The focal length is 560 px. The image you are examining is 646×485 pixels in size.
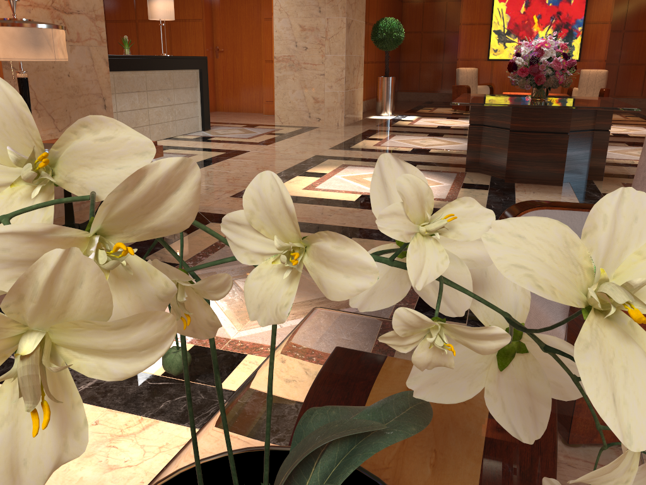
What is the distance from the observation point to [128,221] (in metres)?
0.28

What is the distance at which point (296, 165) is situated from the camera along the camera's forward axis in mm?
6113

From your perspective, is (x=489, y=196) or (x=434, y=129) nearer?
(x=489, y=196)

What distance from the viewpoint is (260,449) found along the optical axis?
0.70 metres

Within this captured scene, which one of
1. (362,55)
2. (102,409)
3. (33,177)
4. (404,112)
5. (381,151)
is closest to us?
(33,177)

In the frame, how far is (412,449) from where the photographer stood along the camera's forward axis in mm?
939

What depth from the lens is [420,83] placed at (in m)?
15.8

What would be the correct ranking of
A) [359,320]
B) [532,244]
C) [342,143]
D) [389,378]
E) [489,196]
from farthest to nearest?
[342,143]
[489,196]
[359,320]
[389,378]
[532,244]

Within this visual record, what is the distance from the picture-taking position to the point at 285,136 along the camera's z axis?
27.8 ft

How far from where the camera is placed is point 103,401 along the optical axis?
189 centimetres

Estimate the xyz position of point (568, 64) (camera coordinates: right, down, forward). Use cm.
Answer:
(239, -152, 545)

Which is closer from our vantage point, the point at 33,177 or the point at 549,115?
the point at 33,177

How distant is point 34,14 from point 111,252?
4089 mm

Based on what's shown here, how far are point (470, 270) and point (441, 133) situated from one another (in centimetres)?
868

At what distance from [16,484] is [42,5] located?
4170 mm

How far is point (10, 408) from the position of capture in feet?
0.86

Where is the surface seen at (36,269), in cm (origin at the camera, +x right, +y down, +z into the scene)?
(-12, 2, 23)

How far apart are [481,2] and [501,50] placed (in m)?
1.18

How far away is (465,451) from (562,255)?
736 millimetres

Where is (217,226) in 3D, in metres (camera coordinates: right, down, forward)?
(-0.73, 0.04, 3.88)

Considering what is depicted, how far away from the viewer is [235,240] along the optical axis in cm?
33

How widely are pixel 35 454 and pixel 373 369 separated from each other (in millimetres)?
961

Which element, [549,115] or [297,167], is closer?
[549,115]
